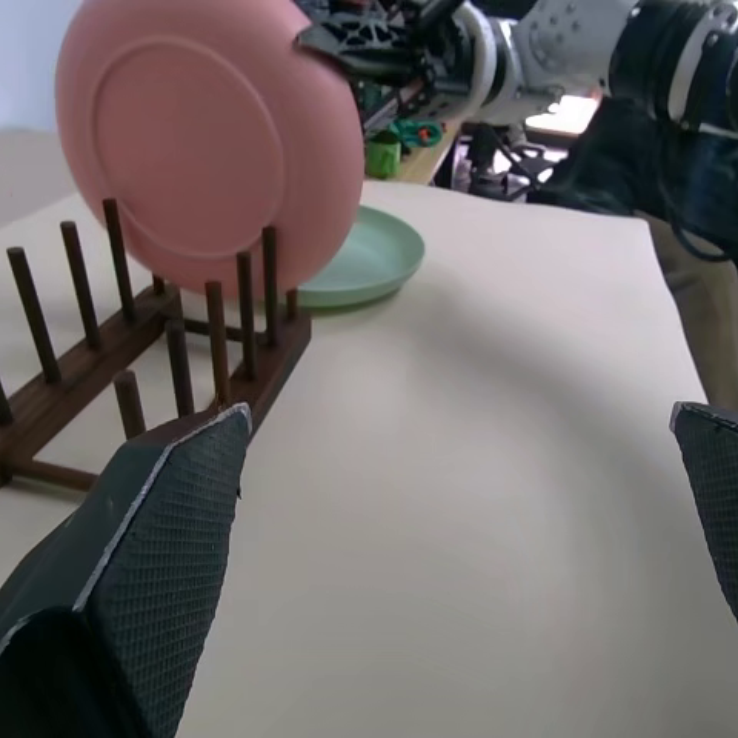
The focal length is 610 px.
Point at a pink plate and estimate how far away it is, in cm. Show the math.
Position in the image: (219, 134)
Edge pixels: (62, 146), (362, 146)
Size in pixels = 362 - 62 = 300 px
True size ≈ 16.8 cm
Depth = focal length · true size / size in pixels = 610 · 16.8 / 300 = 34.2 cm
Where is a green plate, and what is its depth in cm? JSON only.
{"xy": [380, 254], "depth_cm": 54.8}
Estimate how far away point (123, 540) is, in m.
0.062
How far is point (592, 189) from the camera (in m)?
0.919
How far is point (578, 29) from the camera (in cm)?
36.0
